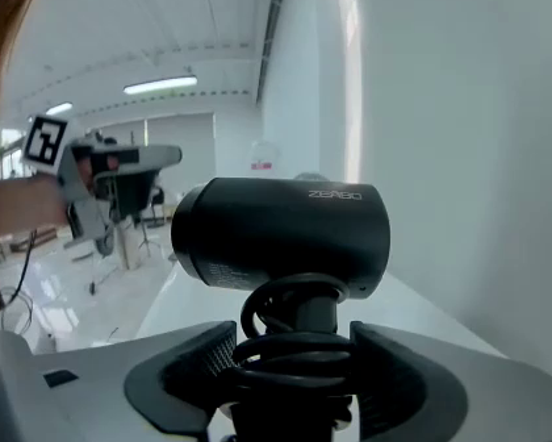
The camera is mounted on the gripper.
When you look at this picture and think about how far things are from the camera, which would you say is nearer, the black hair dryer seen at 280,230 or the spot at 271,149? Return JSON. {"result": "black hair dryer seen at 280,230"}
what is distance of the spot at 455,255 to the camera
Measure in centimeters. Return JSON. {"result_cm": 35.7}
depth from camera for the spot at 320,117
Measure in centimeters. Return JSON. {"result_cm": 76.0}
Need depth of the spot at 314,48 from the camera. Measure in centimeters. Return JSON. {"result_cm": 71.4}
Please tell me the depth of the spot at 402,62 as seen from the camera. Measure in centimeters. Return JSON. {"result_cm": 45.3}
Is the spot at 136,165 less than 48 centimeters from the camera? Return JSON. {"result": true}
